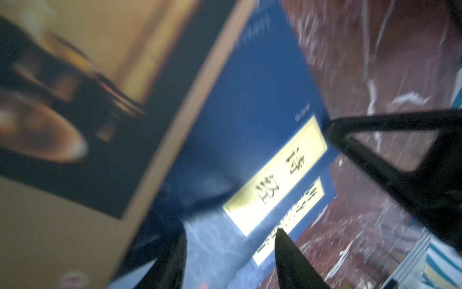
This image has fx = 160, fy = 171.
**Question:** lateral offset of the yellow label at (247, 208) from the gripper fingers?
**Answer:** Right 12 millimeters.

**Question:** How far forward is the yellow label at (247, 208), measured from the fingertips along where the gripper points?
**Answer:** 18 millimeters.

